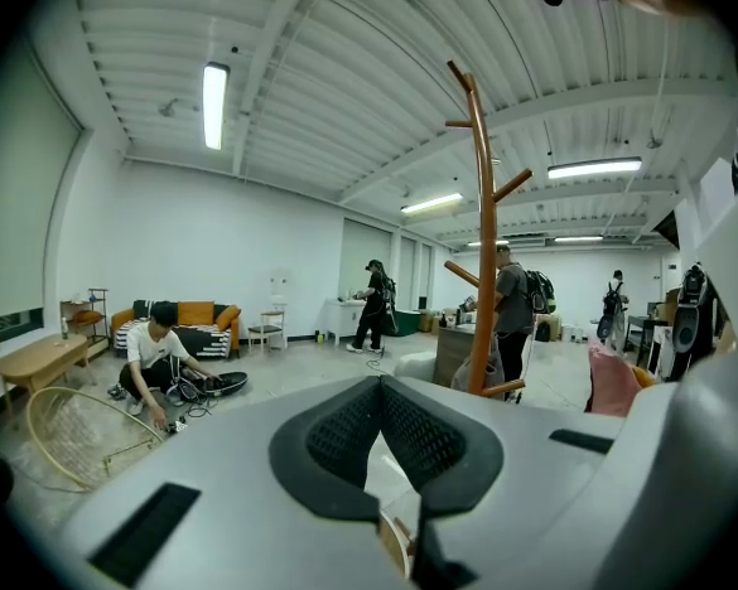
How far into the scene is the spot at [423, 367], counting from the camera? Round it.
approximately 230 cm
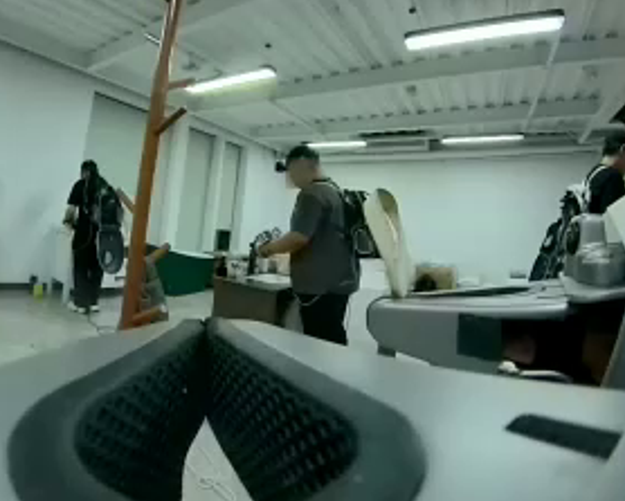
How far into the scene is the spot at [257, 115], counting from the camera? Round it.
approximately 609 cm
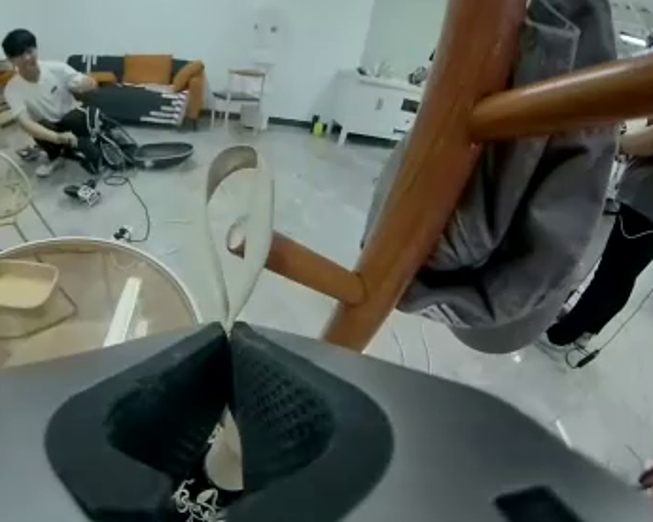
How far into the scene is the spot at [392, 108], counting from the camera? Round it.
approximately 374 cm
